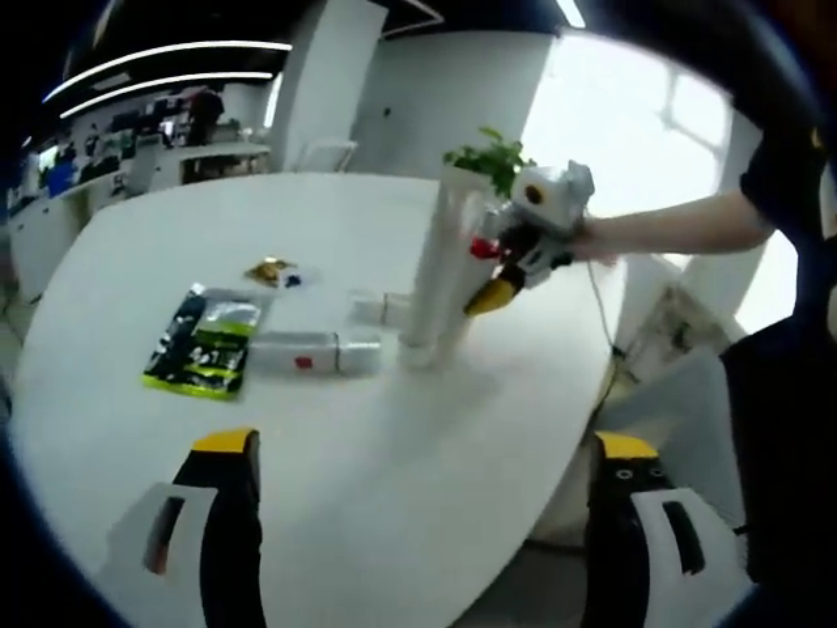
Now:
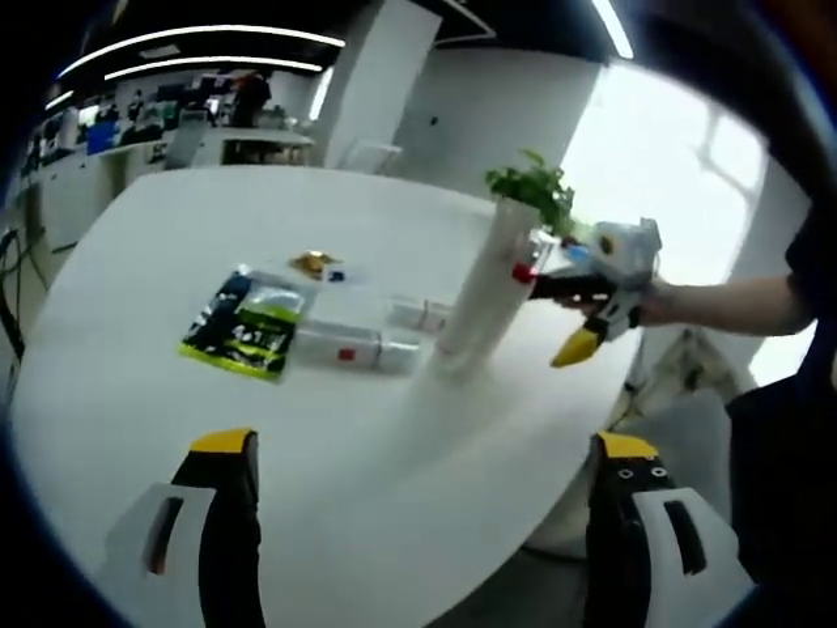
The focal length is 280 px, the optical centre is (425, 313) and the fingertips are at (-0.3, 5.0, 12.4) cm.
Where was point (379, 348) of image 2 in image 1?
[337, 351]
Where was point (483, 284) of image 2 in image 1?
[436, 265]
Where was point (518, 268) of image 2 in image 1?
[477, 244]
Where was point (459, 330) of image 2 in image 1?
[421, 318]
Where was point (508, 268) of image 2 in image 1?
[461, 244]
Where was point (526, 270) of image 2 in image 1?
[487, 245]
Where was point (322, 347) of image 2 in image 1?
[278, 358]
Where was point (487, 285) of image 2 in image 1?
[441, 266]
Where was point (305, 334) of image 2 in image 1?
[258, 347]
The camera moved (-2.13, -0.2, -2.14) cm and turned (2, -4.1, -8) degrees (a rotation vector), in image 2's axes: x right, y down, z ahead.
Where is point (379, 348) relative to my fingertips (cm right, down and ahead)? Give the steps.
Match in image 1: (337, 351)
Lens distortion: too large to triangulate
Depth by eye ≈ 26.1 cm
Right of the camera = (x - centre x) × depth / focal length = (379 - 425) × 26.1 / 280 = -4.3 cm
Down from the camera = (y - centre y) × depth / focal length = (348 - 313) × 26.1 / 280 = 3.3 cm
From the fingertips = (right, down, depth) - fingertips = (-4.3, 3.3, 26.1) - (-0.3, 5.0, 12.4) = (-4.0, -1.7, 13.7) cm
Between the fingers? no
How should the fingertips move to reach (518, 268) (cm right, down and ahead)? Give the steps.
Match in image 1: (477, 244)
Lens distortion: too large to triangulate
Depth by eye ≈ 25.3 cm
Right of the camera ≈ 8.9 cm
Down from the camera ≈ -4.2 cm
From the fingertips = (right, down, depth) - fingertips = (8.9, -4.2, 25.3) - (-0.3, 5.0, 12.4) = (9.2, -9.2, 12.9) cm
Between the fingers? no
